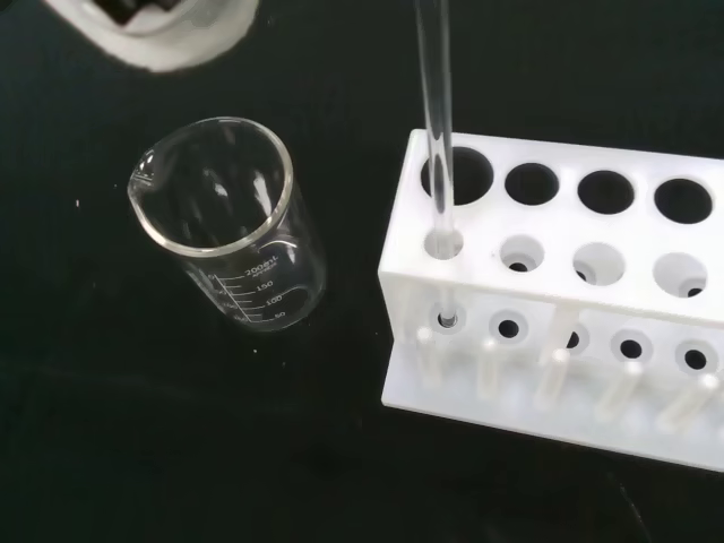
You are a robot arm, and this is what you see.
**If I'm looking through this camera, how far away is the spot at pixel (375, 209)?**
The spot at pixel (375, 209) sits about 38.6cm away.

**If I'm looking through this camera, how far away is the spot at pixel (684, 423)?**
The spot at pixel (684, 423) sits about 29.7cm away.

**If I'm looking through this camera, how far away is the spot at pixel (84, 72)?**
The spot at pixel (84, 72) sits about 46.0cm away.

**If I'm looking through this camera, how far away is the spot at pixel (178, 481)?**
The spot at pixel (178, 481) sits about 33.4cm away.

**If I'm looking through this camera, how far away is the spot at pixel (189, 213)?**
The spot at pixel (189, 213) sits about 32.3cm away.

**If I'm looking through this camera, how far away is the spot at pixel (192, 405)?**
The spot at pixel (192, 405) sits about 35.0cm away.

